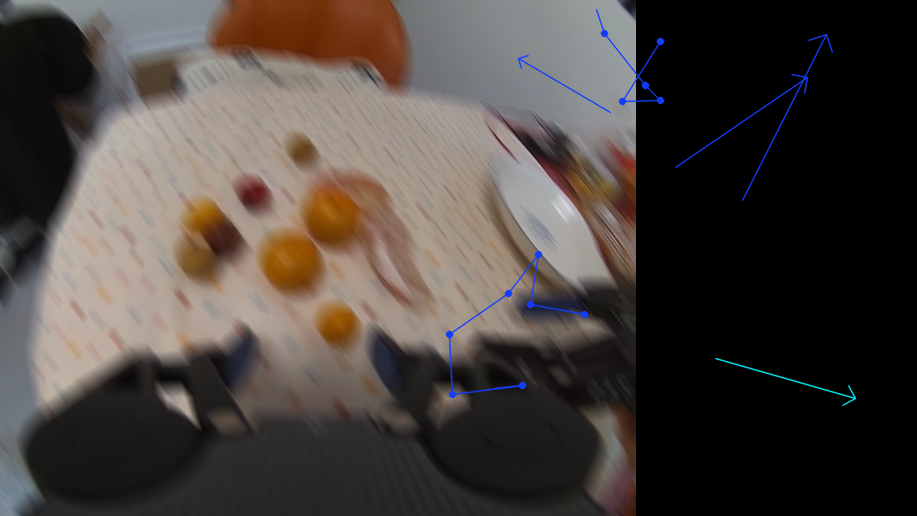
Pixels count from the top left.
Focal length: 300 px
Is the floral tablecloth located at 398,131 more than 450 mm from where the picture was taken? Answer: No
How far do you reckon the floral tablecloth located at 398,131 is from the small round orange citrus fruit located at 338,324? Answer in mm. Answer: 289
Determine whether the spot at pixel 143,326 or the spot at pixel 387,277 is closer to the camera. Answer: spot at pixel 143,326
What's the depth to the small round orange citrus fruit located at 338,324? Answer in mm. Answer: 177
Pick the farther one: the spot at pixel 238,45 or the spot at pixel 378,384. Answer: spot at pixel 238,45
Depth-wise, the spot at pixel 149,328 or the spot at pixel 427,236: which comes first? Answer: spot at pixel 149,328
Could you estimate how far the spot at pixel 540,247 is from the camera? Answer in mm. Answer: 284
